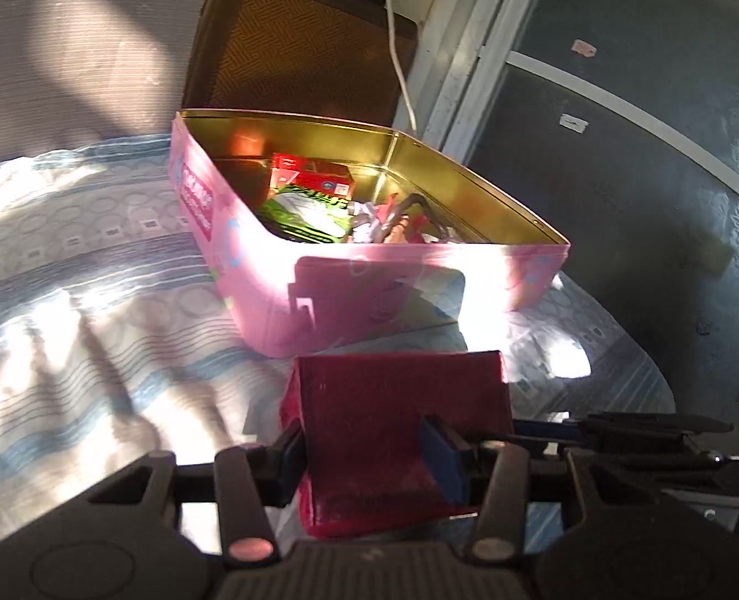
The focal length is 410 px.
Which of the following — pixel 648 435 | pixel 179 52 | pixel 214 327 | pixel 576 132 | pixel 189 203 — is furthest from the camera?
pixel 576 132

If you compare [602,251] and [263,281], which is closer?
[263,281]

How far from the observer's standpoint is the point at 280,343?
219mm

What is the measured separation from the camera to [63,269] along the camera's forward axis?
0.725 ft

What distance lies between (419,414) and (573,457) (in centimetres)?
6.0

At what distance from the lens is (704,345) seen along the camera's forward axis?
0.42 m

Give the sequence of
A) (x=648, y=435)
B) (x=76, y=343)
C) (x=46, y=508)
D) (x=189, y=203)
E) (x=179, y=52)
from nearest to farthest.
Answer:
(x=46, y=508), (x=648, y=435), (x=76, y=343), (x=189, y=203), (x=179, y=52)

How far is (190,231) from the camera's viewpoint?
12.07 inches

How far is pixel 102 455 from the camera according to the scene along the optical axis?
0.14 meters

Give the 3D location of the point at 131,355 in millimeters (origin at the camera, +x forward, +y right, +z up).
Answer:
(184, -122, -26)

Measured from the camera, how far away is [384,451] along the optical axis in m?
0.13

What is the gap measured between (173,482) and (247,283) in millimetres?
143

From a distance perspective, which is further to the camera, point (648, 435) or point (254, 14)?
point (254, 14)

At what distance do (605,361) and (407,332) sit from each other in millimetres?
204

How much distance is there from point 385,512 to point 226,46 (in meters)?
0.48

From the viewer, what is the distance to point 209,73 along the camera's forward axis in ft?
1.32

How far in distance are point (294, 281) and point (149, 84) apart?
1.181 feet

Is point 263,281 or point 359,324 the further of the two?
point 359,324

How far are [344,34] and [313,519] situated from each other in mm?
560

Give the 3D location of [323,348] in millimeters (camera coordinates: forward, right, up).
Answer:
(240, -27, -28)

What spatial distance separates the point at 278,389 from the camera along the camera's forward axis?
0.658 feet

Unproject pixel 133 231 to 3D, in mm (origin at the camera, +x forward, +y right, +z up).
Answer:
(282, -184, 57)

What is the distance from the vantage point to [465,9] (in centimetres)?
55.2
